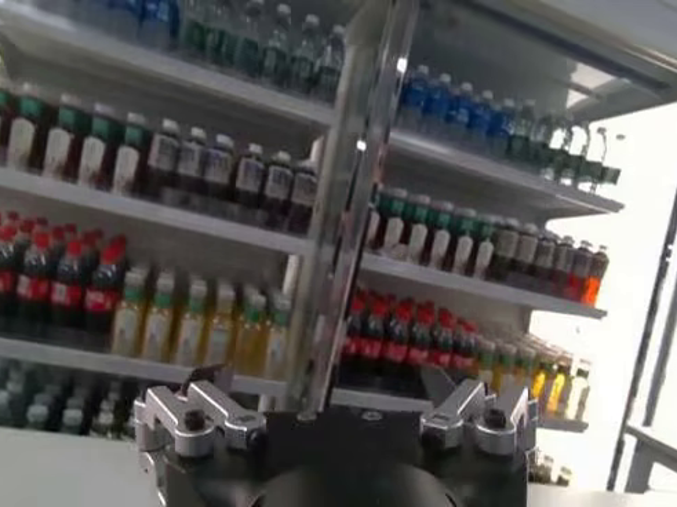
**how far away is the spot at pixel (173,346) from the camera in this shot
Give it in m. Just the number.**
1.06

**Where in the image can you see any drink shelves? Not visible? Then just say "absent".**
(206,221)

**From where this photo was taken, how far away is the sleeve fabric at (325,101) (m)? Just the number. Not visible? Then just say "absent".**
absent

